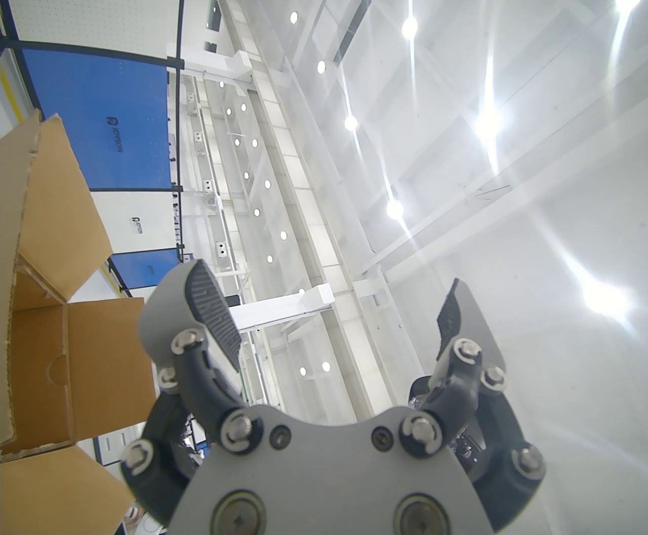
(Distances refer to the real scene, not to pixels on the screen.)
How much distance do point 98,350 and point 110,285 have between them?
4625 mm

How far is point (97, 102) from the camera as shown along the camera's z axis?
175.8cm

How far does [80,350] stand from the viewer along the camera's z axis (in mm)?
385

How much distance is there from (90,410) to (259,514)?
53.3 centimetres

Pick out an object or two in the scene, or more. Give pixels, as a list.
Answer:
- box (46,201)

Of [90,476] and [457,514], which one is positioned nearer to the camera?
[457,514]

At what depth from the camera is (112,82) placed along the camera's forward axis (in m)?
1.690

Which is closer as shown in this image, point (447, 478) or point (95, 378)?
point (447, 478)

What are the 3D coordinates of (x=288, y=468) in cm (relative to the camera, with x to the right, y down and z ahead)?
(-0.9, 4.3, 5.0)

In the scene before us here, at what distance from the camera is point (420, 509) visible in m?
0.044

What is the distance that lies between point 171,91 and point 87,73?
0.624m

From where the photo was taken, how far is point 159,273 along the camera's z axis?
4.156 meters

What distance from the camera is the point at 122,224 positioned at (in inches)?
115.95

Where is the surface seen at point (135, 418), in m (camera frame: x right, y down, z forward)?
(-0.341, 0.263, 0.397)

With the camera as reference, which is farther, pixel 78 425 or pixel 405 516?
pixel 78 425

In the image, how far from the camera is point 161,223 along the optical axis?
10.307 ft

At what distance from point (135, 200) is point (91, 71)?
1404 mm

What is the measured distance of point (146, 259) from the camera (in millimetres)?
3710
